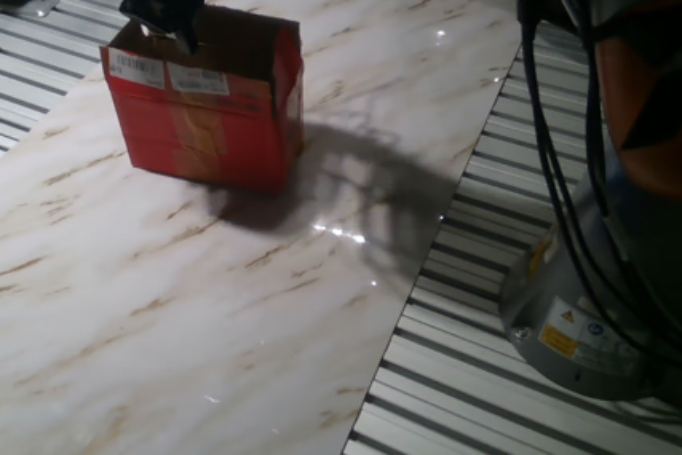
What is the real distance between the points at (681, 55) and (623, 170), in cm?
9.2
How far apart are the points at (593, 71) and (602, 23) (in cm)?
3.7
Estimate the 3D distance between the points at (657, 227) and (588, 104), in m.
0.104
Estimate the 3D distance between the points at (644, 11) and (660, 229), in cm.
16.6
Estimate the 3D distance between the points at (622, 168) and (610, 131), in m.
0.028
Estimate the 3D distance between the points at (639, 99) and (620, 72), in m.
0.023
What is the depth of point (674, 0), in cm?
46.6
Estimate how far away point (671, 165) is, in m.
0.498
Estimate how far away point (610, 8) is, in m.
0.497
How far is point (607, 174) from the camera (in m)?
0.554
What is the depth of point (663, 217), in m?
0.530
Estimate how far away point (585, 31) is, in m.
0.533
